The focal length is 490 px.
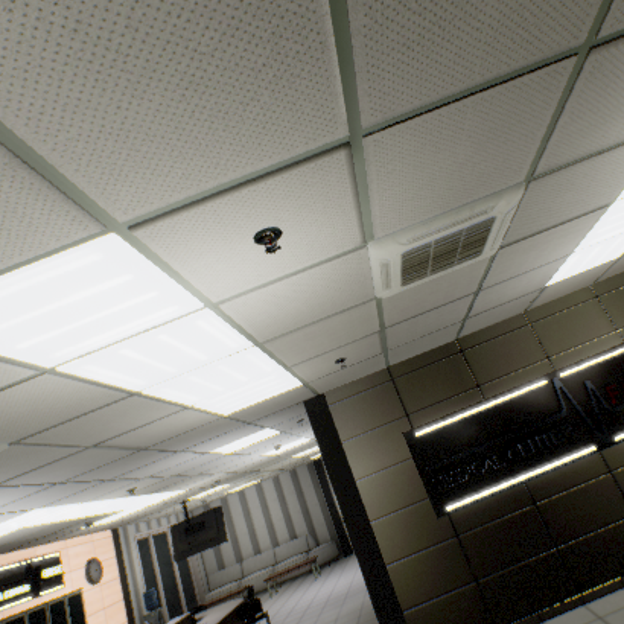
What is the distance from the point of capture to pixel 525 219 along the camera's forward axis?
10.9ft

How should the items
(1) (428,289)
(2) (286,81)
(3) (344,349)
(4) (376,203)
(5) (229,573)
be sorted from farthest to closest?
(5) (229,573) > (3) (344,349) > (1) (428,289) > (4) (376,203) > (2) (286,81)

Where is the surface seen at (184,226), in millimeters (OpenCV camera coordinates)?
(-524, -367, 2067)

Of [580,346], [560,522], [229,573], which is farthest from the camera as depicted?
[229,573]

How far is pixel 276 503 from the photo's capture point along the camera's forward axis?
17923 millimetres

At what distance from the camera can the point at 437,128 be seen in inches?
78.9

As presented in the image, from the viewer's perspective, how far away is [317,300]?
3389 millimetres

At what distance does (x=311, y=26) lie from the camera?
4.47ft

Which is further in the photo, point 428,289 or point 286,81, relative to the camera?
point 428,289

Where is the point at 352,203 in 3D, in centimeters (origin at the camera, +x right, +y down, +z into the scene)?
(20, -54, 234)

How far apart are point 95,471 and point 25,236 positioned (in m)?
4.90

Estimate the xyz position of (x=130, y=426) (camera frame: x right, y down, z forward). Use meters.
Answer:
(-1.66, 1.05, 4.72)

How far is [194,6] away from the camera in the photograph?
3.97 ft

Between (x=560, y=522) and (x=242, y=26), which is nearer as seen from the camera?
(x=242, y=26)

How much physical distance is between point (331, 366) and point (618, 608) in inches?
153

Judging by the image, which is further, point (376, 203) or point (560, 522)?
point (560, 522)

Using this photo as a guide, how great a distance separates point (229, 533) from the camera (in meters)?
17.9

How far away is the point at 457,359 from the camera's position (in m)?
6.45

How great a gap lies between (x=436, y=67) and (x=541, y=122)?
0.86 metres

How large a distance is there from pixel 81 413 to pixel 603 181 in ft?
13.6

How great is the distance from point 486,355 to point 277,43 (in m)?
5.75

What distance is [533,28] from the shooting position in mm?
1636

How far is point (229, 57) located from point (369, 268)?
1954 mm
